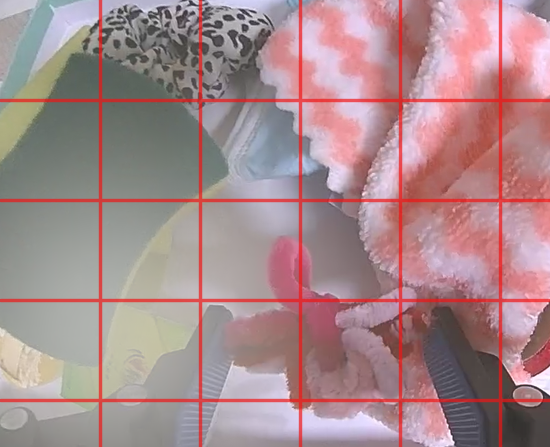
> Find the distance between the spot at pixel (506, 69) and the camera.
9.7 cm
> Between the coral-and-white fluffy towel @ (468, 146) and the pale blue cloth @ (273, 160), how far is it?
6.5 cm
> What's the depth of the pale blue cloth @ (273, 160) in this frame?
14.2 cm
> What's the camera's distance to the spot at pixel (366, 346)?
10.2 cm
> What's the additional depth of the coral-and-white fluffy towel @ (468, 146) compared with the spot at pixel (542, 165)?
2.4 cm
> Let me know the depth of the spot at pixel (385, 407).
11.7 cm
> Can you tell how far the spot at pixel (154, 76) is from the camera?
16.0 cm
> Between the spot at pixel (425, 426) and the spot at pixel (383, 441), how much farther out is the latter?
3.5 cm
